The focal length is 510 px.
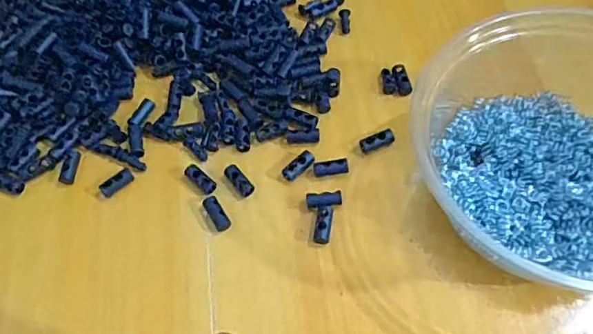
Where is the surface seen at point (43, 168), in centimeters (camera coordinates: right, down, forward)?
(-14.1, 0.1, 28.5)

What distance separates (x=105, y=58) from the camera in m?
0.305

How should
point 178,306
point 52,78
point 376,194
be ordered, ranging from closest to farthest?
point 178,306 → point 376,194 → point 52,78

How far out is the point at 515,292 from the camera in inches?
9.32

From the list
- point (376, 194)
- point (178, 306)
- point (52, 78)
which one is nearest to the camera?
point (178, 306)

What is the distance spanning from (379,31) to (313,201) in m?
0.128

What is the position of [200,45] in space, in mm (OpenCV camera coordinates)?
(-58, -74, 309)

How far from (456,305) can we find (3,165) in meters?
0.247

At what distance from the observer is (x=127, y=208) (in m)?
0.270

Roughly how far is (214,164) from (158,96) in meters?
0.059

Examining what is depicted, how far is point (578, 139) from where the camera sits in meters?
0.251

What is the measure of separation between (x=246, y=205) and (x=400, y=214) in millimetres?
80

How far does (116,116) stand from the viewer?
0.292 m

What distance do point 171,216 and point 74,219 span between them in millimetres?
52

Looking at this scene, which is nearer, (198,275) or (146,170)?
(198,275)

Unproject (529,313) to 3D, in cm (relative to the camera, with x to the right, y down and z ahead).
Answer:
(10.6, 6.7, 23.3)

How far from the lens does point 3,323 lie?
24.2cm

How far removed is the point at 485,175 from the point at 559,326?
0.244ft

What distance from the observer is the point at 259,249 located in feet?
0.841

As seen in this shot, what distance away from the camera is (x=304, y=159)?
0.272 metres

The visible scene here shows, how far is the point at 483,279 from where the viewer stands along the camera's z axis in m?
0.241

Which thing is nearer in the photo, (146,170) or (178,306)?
(178,306)

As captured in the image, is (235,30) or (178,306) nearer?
(178,306)
